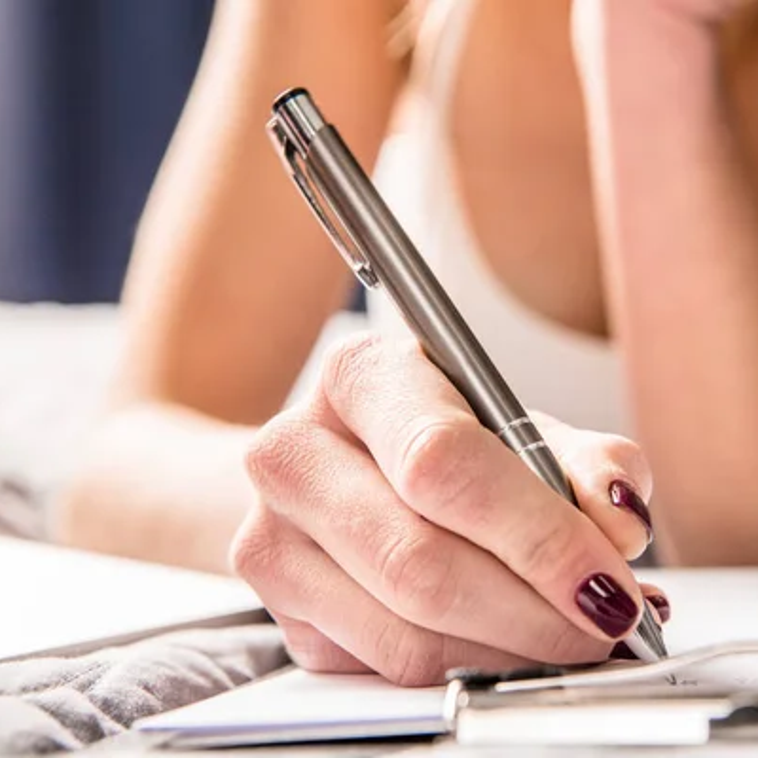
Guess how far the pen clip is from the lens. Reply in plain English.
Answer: In camera coordinates, the pen clip has a depth of 400 mm.
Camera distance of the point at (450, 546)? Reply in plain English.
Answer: The point at (450, 546) is at a depth of 368 mm.
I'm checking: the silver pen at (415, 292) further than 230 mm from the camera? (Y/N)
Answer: Y
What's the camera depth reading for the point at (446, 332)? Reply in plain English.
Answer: The camera's distance to the point at (446, 332) comes out to 381 mm.
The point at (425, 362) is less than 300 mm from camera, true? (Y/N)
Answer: N
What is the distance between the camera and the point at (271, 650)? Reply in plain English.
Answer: Seen from the camera, the point at (271, 650) lies at a depth of 421 mm.
